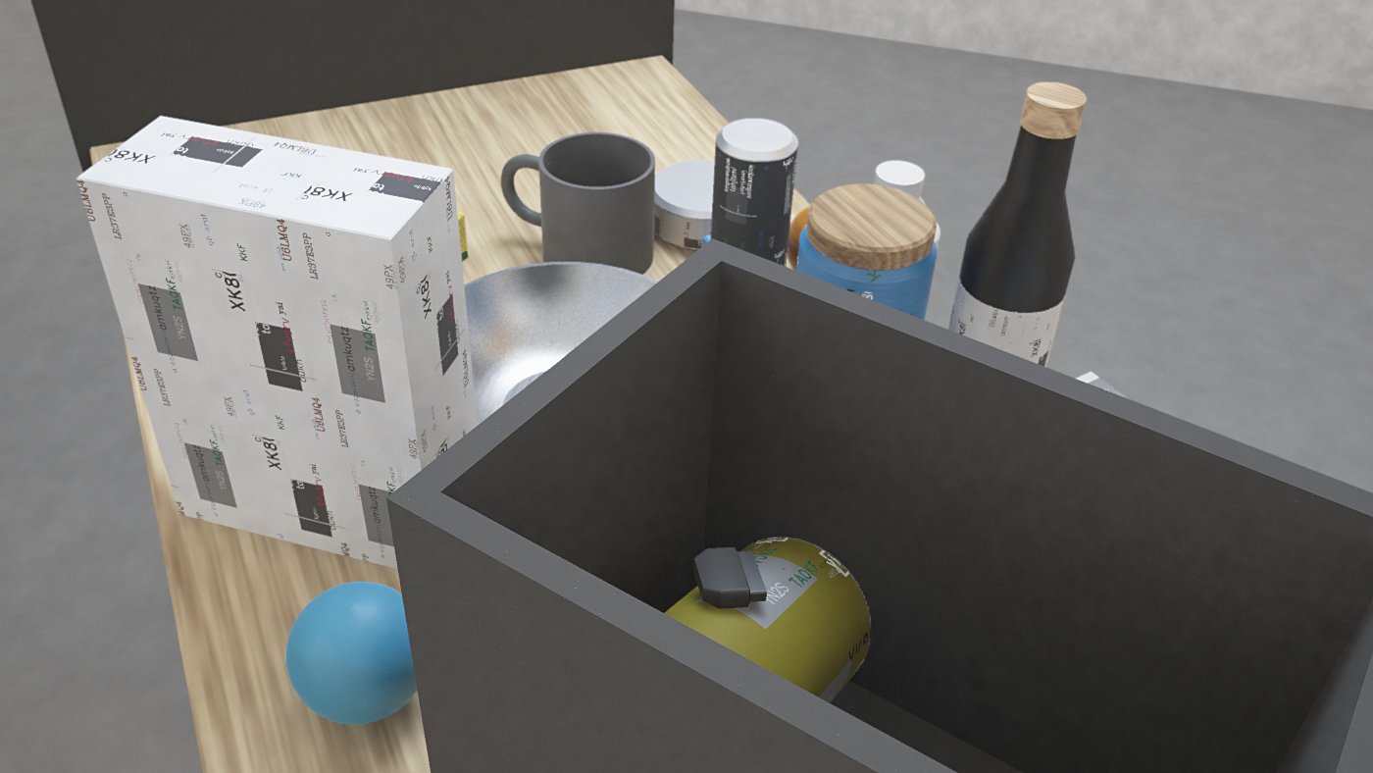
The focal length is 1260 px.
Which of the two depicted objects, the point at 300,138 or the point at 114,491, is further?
the point at 114,491

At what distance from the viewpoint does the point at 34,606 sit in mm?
1773

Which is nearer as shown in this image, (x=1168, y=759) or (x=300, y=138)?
(x=1168, y=759)

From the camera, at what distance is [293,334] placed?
60.2 cm

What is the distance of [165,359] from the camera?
2.095 feet

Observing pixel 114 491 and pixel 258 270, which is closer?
pixel 258 270

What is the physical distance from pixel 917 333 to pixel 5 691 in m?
1.58

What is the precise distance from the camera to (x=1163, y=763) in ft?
1.78

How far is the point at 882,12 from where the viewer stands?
10.935ft

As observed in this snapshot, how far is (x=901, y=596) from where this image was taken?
1.915 ft

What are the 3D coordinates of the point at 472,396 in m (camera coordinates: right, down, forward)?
(-0.116, 0.006, 0.682)

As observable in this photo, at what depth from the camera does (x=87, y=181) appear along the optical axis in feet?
1.90

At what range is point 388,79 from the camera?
1111 millimetres

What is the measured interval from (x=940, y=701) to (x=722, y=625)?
173mm

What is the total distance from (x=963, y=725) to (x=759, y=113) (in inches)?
100.17

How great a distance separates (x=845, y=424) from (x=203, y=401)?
0.33 metres

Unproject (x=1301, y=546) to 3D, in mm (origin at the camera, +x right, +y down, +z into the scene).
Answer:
(220, 57, 451)
